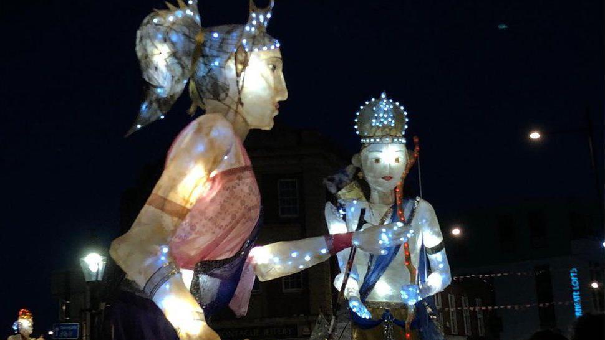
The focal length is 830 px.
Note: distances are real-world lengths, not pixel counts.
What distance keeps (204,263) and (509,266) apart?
110ft

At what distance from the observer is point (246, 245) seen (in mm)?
4059

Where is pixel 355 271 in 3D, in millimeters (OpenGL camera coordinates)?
(417, -807, -6543)

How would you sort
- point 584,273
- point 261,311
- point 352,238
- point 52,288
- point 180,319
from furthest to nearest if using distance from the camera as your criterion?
point 584,273
point 261,311
point 52,288
point 352,238
point 180,319

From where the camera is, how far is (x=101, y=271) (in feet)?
32.3

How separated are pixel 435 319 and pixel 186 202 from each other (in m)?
3.40

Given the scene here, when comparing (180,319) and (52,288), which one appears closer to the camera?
(180,319)

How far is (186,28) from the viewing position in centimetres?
406

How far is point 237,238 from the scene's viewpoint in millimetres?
4016

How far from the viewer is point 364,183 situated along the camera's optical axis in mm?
7113

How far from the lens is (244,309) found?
4.33 meters

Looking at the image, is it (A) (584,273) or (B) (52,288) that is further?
(A) (584,273)

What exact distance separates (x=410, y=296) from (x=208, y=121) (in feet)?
9.57

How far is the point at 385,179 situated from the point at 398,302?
1.01m

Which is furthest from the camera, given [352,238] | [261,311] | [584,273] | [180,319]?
[584,273]

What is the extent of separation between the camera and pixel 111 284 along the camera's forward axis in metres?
3.95

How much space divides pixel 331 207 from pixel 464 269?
98.3 ft

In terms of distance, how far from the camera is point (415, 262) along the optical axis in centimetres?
660

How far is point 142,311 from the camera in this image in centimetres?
382

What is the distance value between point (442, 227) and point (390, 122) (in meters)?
23.9

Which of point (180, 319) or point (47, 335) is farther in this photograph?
point (47, 335)

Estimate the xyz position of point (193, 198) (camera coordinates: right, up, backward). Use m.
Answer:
(-0.49, -0.13, -3.71)

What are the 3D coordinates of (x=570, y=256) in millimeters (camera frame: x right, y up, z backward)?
(11066, -3594, -34156)
